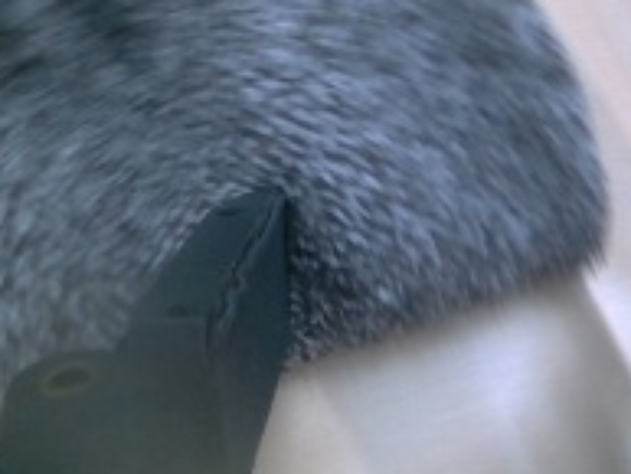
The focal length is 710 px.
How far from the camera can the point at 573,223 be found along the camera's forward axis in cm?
11.2

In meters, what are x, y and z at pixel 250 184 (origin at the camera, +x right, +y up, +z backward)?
(-0.008, 0.007, -0.097)

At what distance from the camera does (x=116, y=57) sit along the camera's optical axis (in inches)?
3.92

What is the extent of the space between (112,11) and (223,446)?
6.3 cm

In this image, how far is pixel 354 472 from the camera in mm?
113

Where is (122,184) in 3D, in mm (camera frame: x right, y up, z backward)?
(-25, 7, -97)

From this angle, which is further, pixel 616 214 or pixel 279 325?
pixel 616 214

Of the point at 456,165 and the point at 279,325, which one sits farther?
the point at 456,165

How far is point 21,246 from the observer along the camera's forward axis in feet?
0.31

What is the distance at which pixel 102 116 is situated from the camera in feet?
0.32

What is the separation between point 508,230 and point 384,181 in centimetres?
2.2

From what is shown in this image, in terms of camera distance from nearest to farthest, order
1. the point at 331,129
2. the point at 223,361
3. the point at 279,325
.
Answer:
the point at 223,361
the point at 279,325
the point at 331,129

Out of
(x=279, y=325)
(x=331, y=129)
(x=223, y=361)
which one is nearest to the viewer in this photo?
(x=223, y=361)

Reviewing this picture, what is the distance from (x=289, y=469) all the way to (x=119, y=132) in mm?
57

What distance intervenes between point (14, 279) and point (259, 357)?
0.116 ft

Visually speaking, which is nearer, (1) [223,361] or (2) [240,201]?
(1) [223,361]

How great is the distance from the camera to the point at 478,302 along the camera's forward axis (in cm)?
12.0

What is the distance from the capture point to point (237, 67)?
10.4 cm

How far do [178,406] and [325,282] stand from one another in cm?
3.5

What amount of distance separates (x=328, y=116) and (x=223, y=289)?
1.86 inches

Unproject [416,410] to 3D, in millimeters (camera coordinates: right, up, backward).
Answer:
(17, -28, -116)

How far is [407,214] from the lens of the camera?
0.360 ft

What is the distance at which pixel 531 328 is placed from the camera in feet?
0.39
